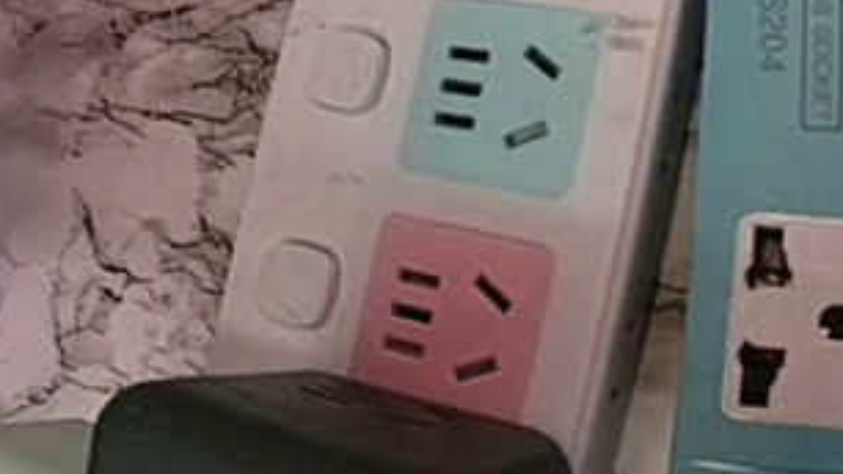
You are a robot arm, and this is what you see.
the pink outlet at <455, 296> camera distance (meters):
0.17
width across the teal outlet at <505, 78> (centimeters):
3
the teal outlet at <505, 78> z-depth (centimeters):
17
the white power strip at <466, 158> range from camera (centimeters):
17
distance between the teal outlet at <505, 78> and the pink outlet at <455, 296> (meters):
0.04
